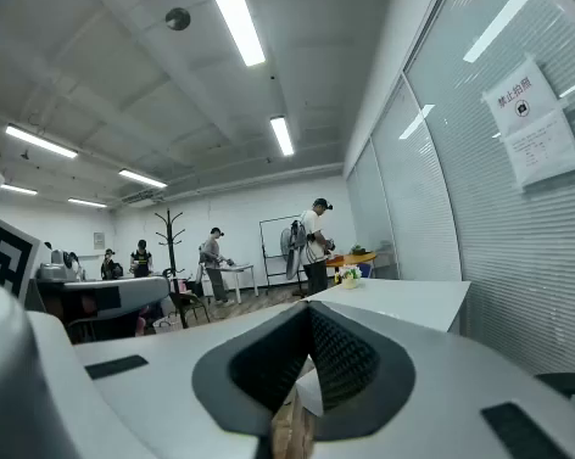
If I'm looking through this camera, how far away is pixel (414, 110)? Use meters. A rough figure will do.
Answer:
Pixel (414, 110) sits about 1.14 meters away.
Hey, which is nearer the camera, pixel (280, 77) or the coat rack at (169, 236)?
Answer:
It's the coat rack at (169, 236).
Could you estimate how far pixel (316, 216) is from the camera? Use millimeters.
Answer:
It's roughly 2715 millimeters from the lens.
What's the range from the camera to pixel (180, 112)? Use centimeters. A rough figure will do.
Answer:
Around 316 centimeters.
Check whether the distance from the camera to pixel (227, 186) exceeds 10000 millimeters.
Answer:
nope
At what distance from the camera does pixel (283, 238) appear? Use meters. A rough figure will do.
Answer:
Looks like 4.87 meters.
